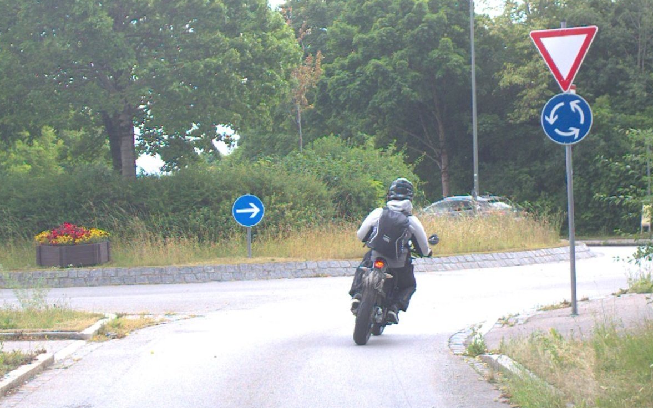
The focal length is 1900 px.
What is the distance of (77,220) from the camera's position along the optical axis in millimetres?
37597

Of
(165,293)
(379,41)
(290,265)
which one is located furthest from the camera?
(379,41)

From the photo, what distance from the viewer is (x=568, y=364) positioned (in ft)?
52.8

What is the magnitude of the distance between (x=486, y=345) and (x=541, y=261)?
698 inches

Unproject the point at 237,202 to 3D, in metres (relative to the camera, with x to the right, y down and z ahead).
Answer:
(-1.81, -0.04, 38.54)

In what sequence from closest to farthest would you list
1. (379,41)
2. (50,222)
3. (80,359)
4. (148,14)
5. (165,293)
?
(80,359) → (165,293) → (50,222) → (148,14) → (379,41)

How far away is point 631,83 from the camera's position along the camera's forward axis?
64936mm

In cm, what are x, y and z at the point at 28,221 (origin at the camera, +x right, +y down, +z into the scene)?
(-599, 35, 3810)

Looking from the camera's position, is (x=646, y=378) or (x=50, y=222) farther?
(x=50, y=222)

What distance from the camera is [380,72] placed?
65.9 meters

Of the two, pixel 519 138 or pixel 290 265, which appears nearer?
pixel 290 265

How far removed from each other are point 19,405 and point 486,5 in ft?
175

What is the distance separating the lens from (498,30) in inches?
2637

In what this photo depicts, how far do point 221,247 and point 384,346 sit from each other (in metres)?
17.3

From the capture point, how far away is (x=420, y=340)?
21.2m

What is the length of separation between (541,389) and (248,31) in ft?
81.6

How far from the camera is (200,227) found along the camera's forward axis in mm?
37747

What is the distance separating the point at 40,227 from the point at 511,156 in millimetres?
31949

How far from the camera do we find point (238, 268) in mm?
34077

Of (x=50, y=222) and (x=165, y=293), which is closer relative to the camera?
(x=165, y=293)

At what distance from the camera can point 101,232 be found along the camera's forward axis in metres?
35.1

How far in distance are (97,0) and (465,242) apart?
8711 mm

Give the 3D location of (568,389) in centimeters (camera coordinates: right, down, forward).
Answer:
(173, 132, 1356)
